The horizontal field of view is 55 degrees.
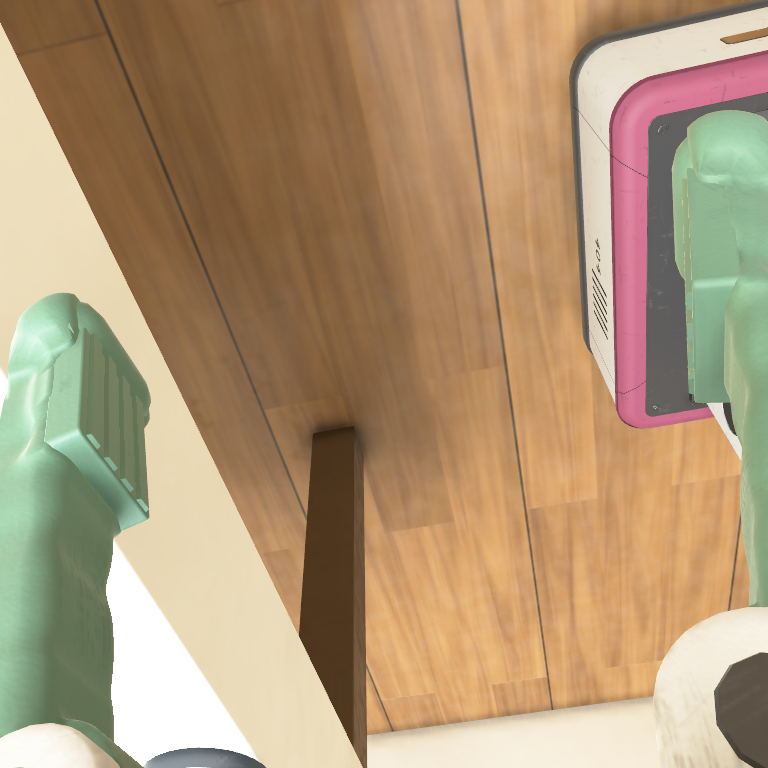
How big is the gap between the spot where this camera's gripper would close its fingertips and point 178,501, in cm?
21.2

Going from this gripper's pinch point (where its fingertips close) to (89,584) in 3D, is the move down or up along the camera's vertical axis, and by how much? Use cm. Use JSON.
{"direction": "down", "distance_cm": 4.7}

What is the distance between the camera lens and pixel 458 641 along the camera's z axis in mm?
1580

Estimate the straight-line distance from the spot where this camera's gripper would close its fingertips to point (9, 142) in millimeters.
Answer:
166

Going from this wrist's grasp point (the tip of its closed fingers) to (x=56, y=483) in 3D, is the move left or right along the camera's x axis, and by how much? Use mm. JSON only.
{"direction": "left", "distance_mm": 45}

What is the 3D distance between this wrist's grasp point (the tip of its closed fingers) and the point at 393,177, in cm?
84.8

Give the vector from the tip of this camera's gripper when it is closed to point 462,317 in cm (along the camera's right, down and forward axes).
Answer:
(11.5, -7.8, 94.4)

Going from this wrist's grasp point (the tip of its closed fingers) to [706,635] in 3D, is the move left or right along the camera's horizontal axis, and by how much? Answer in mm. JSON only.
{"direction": "right", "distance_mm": 26}

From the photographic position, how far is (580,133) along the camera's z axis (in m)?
0.825

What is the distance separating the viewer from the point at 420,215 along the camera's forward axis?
97.9 cm

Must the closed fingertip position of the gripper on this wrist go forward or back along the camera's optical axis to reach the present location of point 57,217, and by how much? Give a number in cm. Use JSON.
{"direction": "forward", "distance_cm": 12.2}

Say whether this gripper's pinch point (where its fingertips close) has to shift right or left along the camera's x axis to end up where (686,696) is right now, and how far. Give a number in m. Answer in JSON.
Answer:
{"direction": "right", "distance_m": 0.023}

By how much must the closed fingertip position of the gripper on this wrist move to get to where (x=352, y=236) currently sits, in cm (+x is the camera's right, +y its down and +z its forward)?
(-4.2, -17.9, 86.0)

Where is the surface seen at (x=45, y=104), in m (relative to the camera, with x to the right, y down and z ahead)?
(-0.403, -0.333, 0.877)

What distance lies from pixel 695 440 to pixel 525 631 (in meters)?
0.583

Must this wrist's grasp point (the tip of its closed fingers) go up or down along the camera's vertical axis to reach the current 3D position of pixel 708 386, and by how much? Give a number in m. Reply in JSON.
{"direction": "down", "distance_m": 0.020}

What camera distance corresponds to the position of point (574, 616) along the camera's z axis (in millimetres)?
1537

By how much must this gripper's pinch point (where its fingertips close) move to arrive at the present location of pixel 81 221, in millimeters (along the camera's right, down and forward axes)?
(-112, -41, 139)

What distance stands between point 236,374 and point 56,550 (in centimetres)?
105.1

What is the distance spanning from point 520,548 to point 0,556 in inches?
54.05
